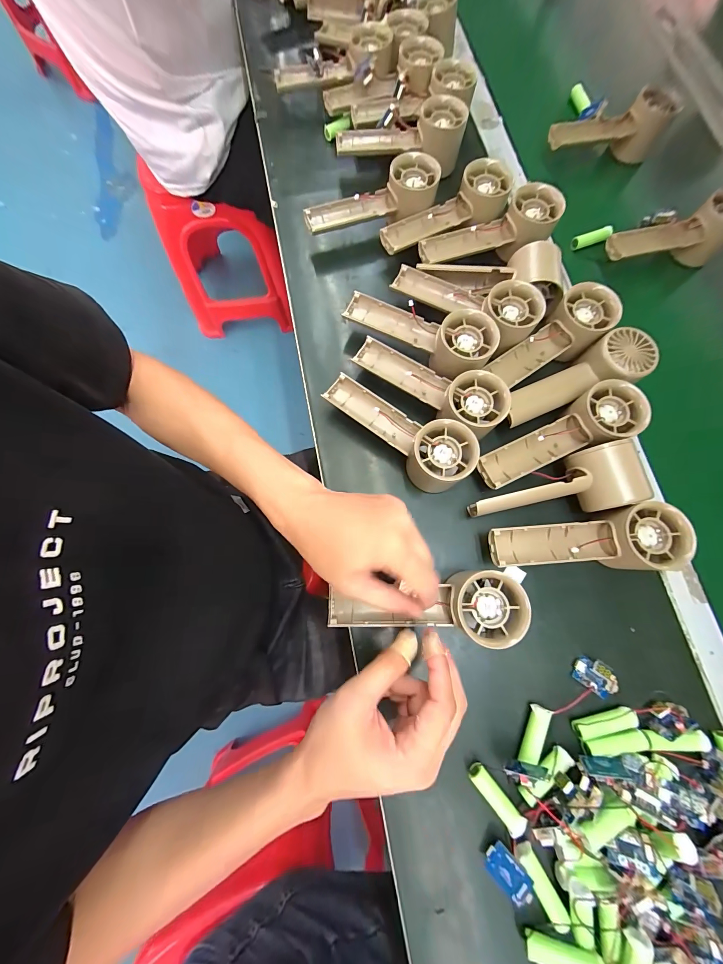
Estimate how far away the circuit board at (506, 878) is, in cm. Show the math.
Endpoints: (488, 847), (531, 902)
Real size ~ 5.3 cm
Size in pixels = sqrt((531 - 488)**2 + (902 - 847)**2) = 70 px
Focal length ~ 330 px
Depth = focal length * real size / size in pixels = 330 * 5.3 / 70 = 25.0 cm
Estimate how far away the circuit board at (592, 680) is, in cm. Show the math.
Endpoints: (574, 660), (617, 693)
Real size ~ 4.8 cm
Size in pixels = sqrt((617 - 574)**2 + (693 - 660)**2) = 54 px
Depth = focal length * real size / size in pixels = 330 * 4.8 / 54 = 29.3 cm
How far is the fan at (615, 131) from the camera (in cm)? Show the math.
Endpoints: (552, 150), (678, 99)
Real size ~ 18.1 cm
Size in pixels = sqrt((678 - 552)**2 + (150 - 99)**2) = 136 px
Depth = focal length * real size / size in pixels = 330 * 18.1 / 136 = 43.9 cm
